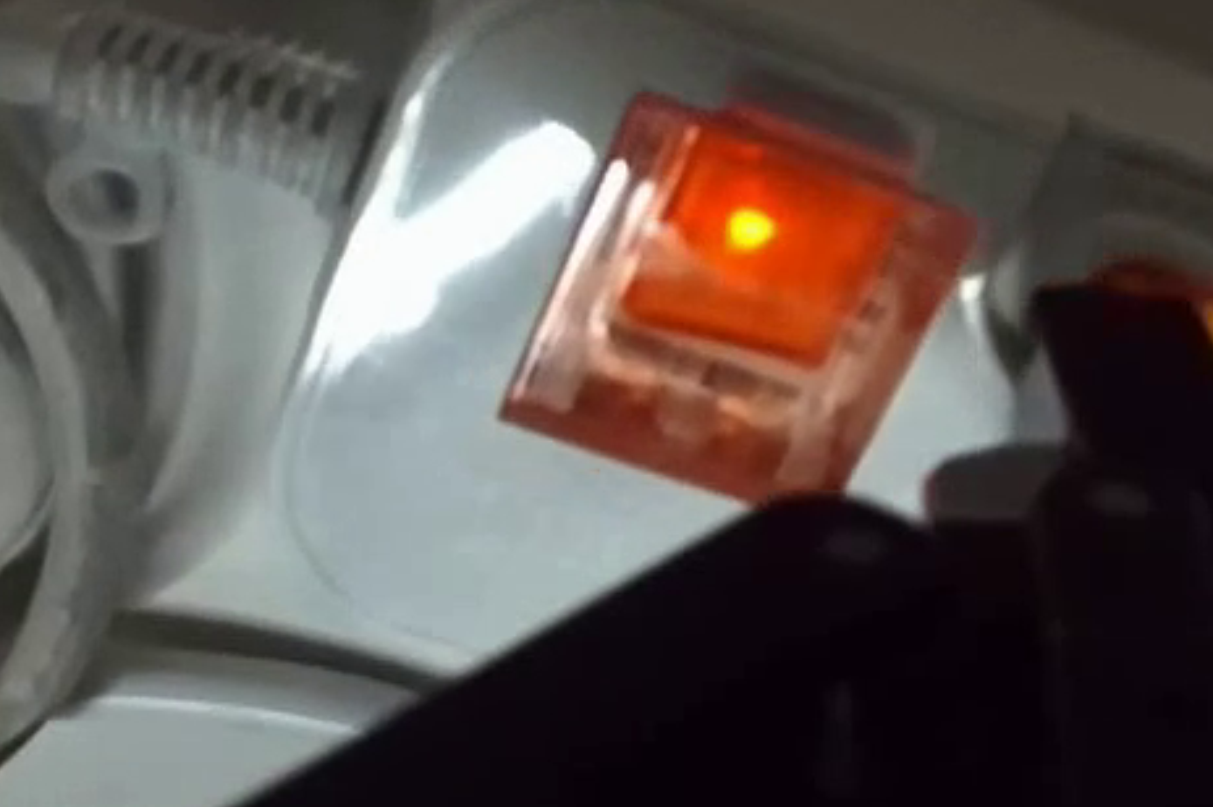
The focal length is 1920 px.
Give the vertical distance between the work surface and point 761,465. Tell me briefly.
Its height is 3.6 cm.
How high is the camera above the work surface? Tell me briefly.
The camera is at 19.2 cm.
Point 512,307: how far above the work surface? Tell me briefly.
Its height is 3.6 cm.
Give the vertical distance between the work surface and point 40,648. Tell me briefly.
It's 1.9 cm up.
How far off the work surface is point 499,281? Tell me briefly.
It's 3.6 cm up.
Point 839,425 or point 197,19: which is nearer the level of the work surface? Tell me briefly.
It's point 197,19.
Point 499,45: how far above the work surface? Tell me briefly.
It's 3.6 cm up.
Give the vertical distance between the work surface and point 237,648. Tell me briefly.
Its height is 0.0 cm.
